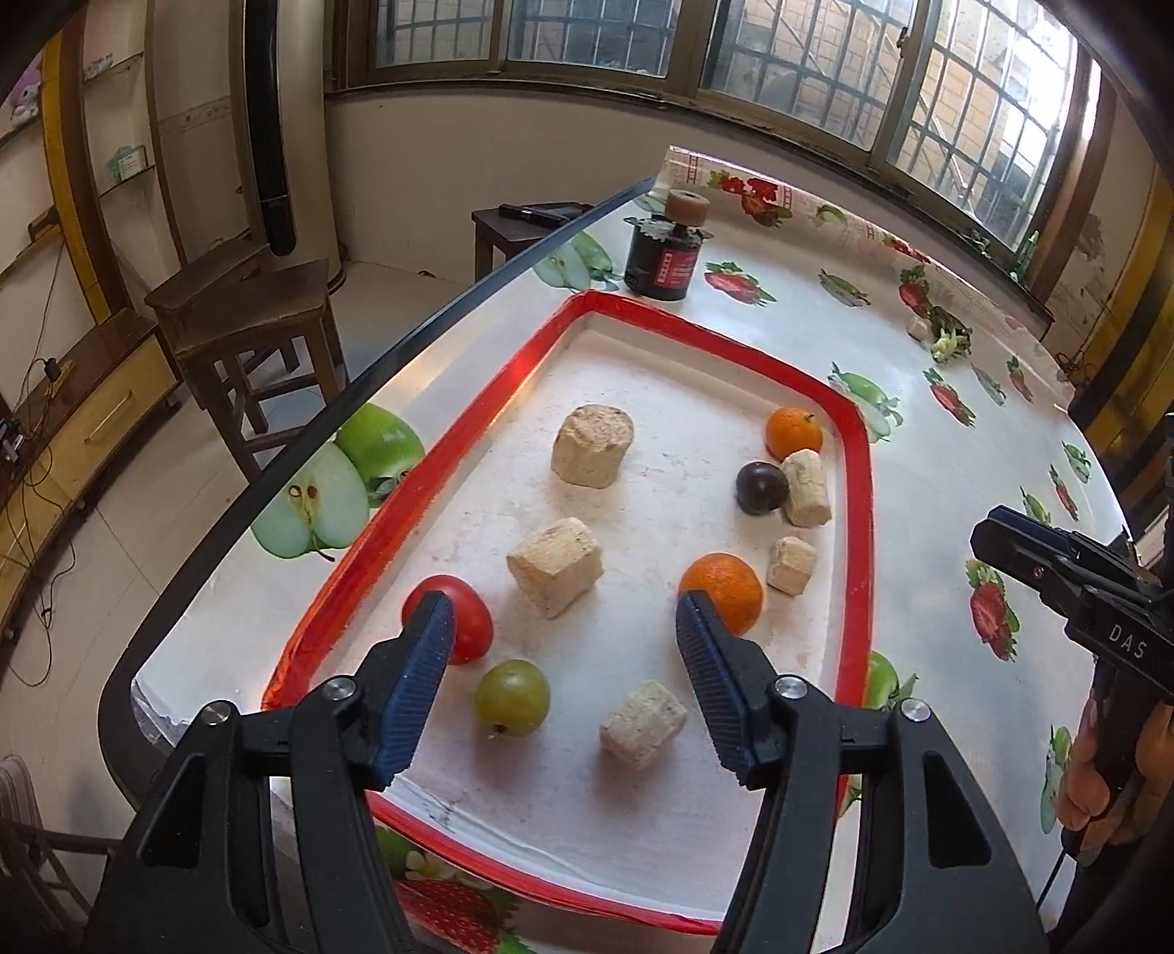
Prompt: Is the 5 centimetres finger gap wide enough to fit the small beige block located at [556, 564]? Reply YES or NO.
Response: YES

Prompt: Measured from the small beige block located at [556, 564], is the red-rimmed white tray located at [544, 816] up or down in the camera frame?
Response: Down

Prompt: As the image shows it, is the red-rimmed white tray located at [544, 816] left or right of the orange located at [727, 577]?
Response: Left

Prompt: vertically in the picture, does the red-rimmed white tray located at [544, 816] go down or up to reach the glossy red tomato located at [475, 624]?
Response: Up

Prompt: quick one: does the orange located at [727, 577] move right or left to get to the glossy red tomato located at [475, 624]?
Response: Left

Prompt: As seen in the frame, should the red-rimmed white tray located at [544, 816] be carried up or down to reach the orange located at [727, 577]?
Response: Up

